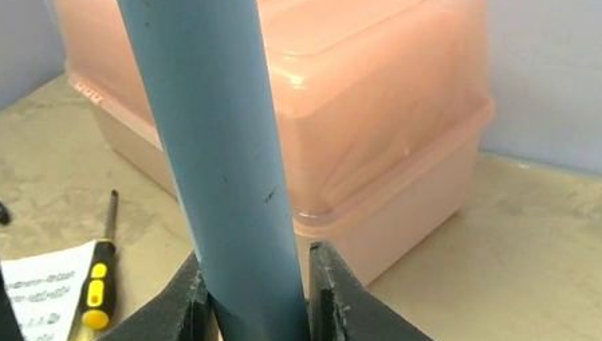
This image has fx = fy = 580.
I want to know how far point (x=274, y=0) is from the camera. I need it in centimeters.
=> 46.6
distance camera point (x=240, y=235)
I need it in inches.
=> 3.9
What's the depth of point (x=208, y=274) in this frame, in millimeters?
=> 105
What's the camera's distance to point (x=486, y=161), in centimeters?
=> 60.7
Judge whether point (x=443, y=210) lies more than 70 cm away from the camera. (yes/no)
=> No
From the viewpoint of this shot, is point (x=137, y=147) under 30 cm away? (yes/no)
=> No
